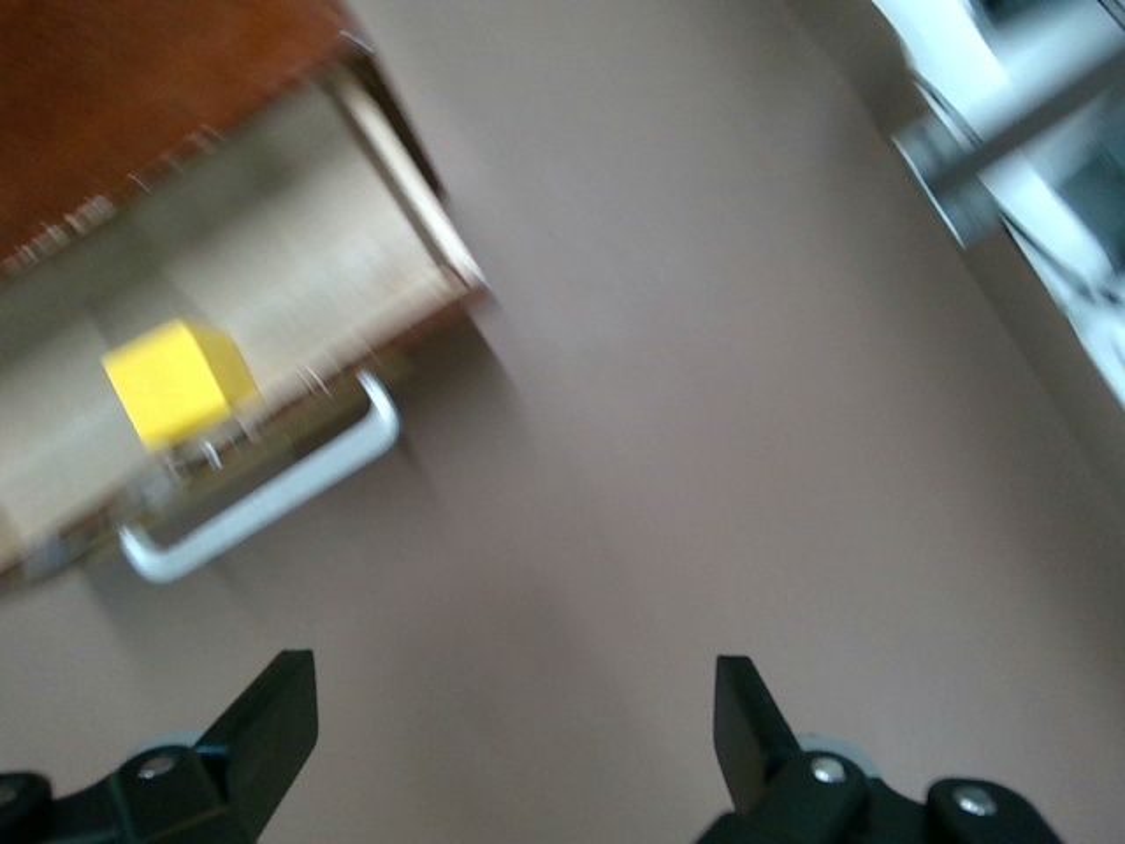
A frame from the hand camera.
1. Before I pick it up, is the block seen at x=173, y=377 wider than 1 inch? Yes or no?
yes
